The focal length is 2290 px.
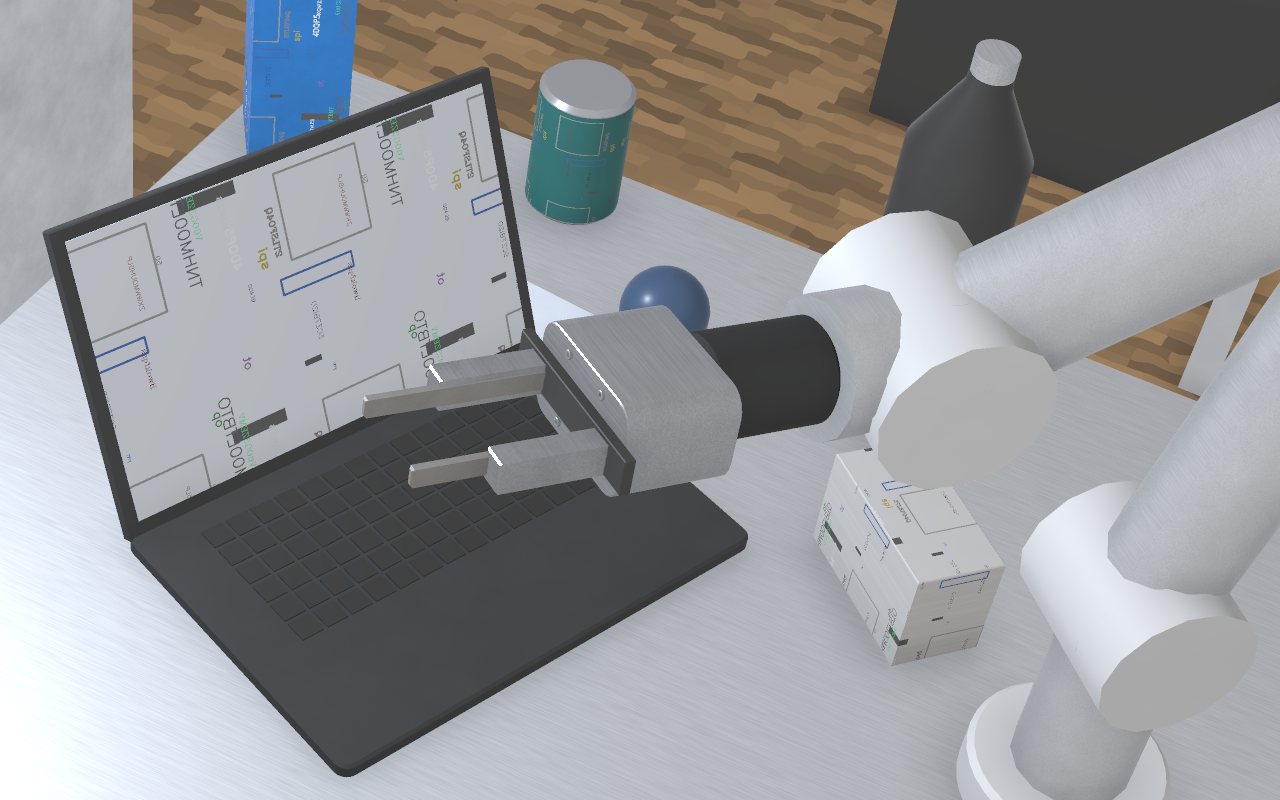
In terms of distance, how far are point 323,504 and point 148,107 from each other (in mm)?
1607

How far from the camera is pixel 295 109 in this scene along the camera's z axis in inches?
68.66

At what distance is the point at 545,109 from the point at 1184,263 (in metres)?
0.717

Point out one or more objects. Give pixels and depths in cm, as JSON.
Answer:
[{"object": "laptop", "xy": [281, 455], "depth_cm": 152.4}, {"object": "can", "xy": [579, 141], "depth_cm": 172.7}]

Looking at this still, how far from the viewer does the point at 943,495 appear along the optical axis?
4.931 ft

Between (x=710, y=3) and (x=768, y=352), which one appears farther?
(x=710, y=3)

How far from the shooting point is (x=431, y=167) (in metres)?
1.554

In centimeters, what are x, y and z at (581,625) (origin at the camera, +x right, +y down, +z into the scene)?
(-3.7, 14.4, 146.3)

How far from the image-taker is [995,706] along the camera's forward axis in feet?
4.707

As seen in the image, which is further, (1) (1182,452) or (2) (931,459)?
(1) (1182,452)

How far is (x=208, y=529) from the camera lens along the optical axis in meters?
1.475

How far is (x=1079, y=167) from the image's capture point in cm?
312.8

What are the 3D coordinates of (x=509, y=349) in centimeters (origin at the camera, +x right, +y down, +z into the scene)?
(-9.3, -3.6, 163.7)

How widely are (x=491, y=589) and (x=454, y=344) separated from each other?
208 mm

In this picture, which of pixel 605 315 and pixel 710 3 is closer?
pixel 605 315

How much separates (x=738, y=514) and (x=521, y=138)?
0.438 metres

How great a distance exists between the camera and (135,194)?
9.360ft

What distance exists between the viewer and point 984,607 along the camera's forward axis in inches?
58.59
